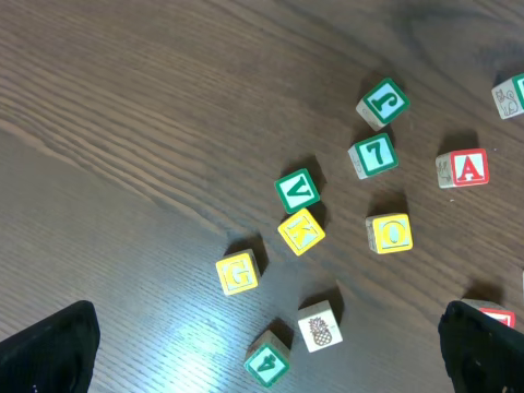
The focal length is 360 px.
Where does the yellow cube at pixel [302, 234] sit, left or right, with respect to the gripper?
Answer:
right
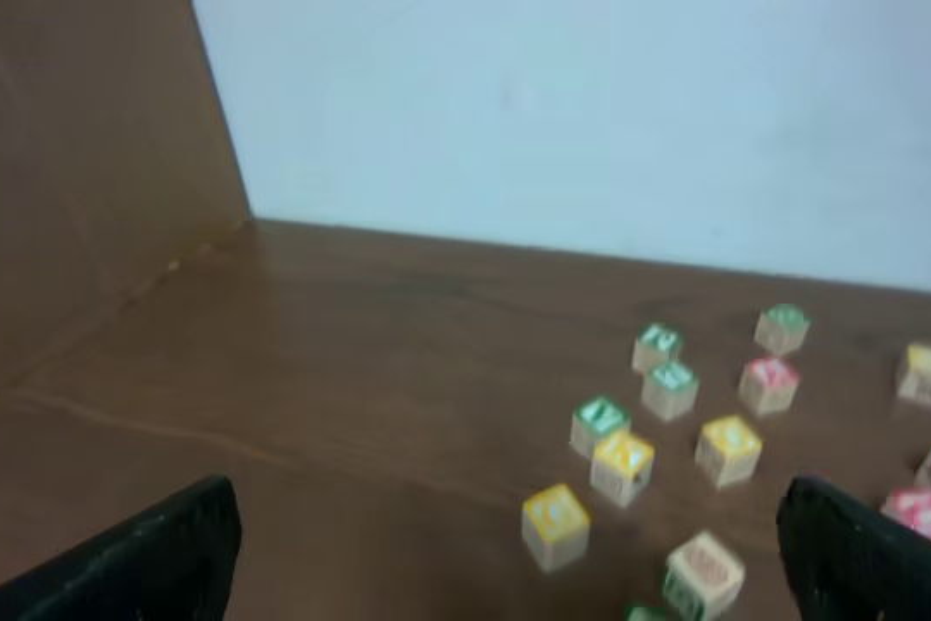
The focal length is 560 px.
Where does the yellow cube at pixel [728, 454] sit, left or right, with respect to the gripper?
Answer:
right
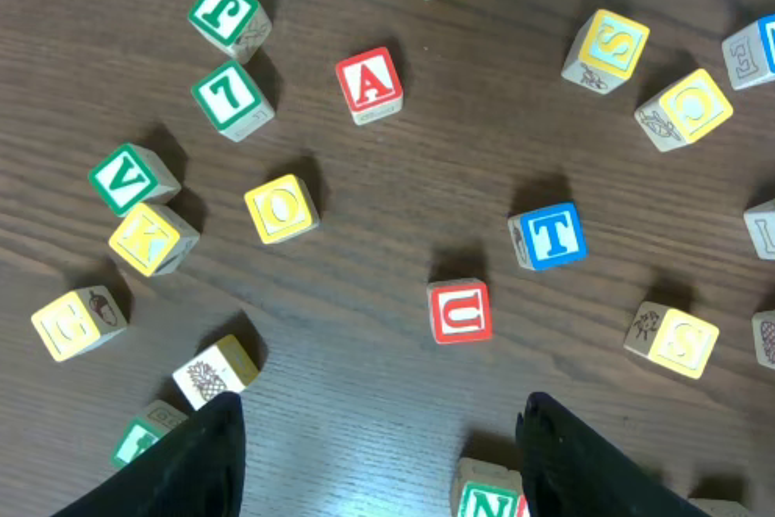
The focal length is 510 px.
Where does the yellow cube at pixel [282, 208] sit, left or right, with respect to the gripper?
Answer:
left
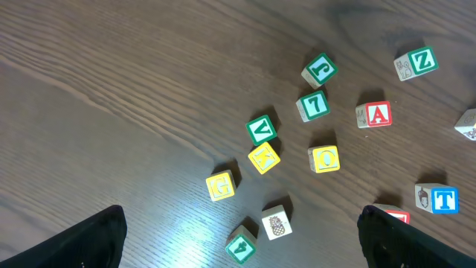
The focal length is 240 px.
Where does the pineapple block at pixel [275, 219] sit, left or right, with respect to the gripper?
Answer:
right
